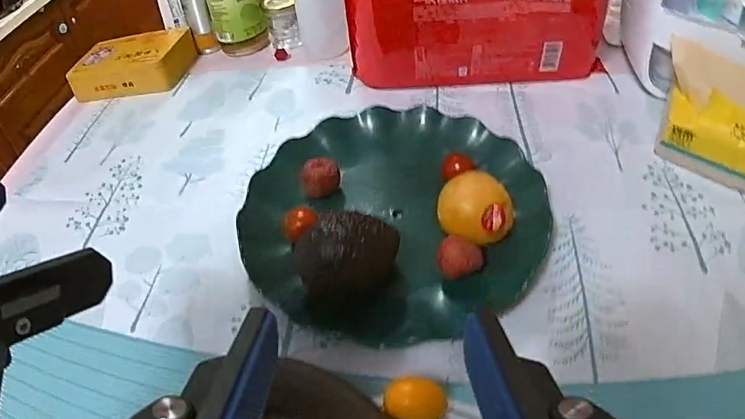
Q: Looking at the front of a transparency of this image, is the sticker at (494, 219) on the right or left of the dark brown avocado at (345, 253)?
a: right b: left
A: a: right
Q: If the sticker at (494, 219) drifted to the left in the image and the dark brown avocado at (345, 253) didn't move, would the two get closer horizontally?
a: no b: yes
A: b: yes
